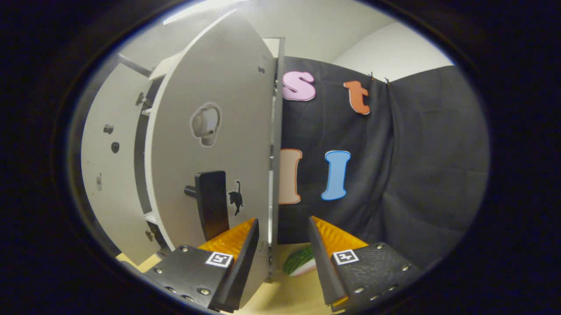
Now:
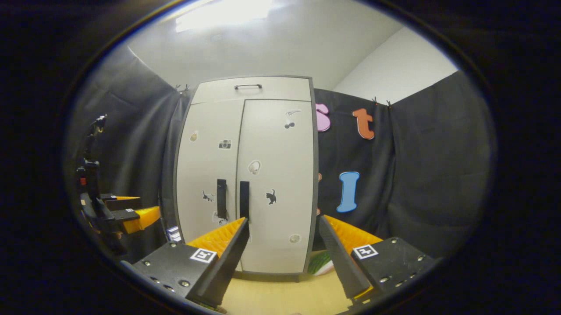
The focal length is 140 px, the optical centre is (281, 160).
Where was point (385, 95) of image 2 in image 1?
[383, 72]
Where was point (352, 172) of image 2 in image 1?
[341, 151]
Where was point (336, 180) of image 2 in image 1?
[321, 160]
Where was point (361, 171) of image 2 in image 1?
[353, 150]
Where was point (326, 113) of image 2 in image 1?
[310, 81]
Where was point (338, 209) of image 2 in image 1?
[323, 196]
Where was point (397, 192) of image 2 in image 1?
[394, 179]
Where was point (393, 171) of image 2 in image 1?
[391, 155]
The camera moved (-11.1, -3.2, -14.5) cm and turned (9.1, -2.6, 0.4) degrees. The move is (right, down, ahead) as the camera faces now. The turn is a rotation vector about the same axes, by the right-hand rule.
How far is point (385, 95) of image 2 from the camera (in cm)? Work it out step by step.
Match in image 1: (383, 72)
Lens distortion: too large to triangulate
Estimated depth: about 104.3 cm
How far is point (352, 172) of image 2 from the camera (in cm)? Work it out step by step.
Match in image 1: (341, 151)
Lens distortion: too large to triangulate
Estimated depth: about 84.5 cm
